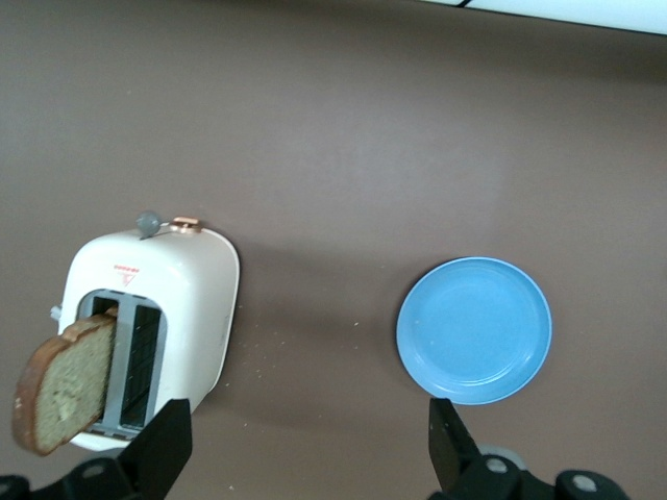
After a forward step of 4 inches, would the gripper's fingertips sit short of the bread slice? Yes.
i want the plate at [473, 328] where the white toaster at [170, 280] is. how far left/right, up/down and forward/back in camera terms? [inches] 13.3 to the left, 2.9 up, 6.4 back
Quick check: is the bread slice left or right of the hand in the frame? left
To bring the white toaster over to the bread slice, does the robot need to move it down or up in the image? down
